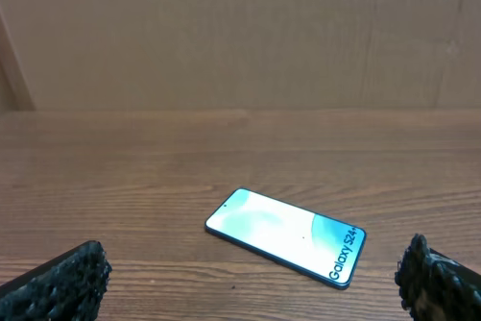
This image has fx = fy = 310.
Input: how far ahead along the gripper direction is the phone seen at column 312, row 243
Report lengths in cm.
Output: 16.3cm
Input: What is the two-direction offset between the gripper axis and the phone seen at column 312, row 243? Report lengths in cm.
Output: Right: 5.3cm and down: 14.6cm
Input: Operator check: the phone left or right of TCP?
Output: Right
